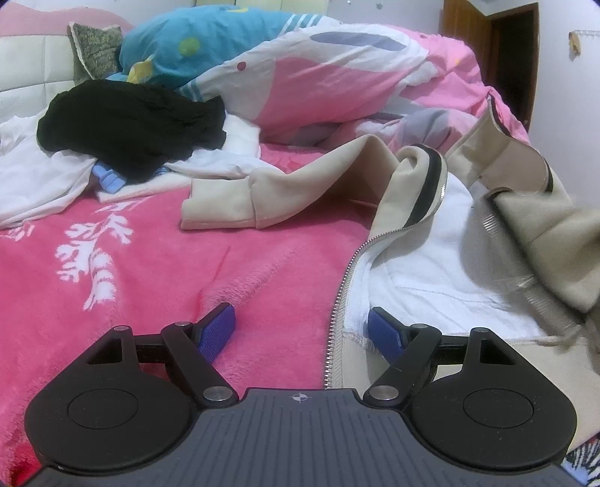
From this vantage point, how far off is the spot at pixel [251, 241] in mm? No need to be exact.
Approximately 216mm
At what distance from the camera does the spot at pixel [350, 215] appear in mm? No need to be exact.
Approximately 286mm
Work out how far the spot at pixel [304, 366] is from the camera's viewpoint. Use mm. No need to be exact.
Approximately 119mm
please estimate depth for the spot at pixel [205, 155]
Use mm. No need to be exact.
Approximately 365mm
